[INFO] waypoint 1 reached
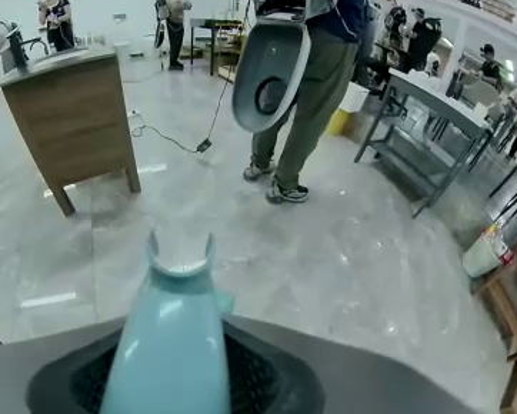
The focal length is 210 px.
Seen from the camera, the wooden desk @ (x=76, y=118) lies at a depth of 0.62 meters.
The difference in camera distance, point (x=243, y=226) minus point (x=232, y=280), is 0.22 meters.
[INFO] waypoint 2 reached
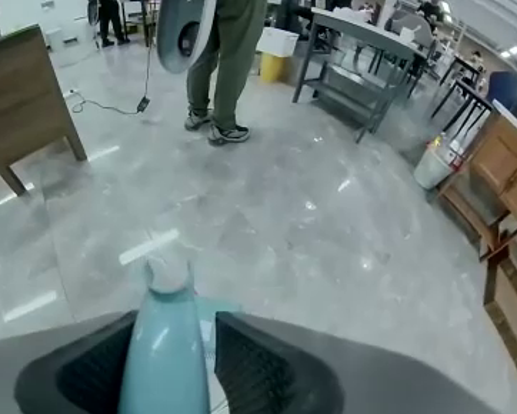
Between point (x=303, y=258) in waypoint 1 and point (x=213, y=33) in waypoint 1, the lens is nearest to point (x=303, y=258) in waypoint 1.
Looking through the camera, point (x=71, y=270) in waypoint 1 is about 0.69 meters away.
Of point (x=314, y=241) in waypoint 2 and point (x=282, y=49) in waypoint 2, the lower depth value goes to point (x=314, y=241) in waypoint 2.
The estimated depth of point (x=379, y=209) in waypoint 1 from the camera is 1.50 meters.
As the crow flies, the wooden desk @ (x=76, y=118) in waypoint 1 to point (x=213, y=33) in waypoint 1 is 3.02 meters.
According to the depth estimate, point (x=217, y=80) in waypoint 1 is 2.94 meters from the camera.
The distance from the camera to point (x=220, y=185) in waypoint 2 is 1.06 meters.
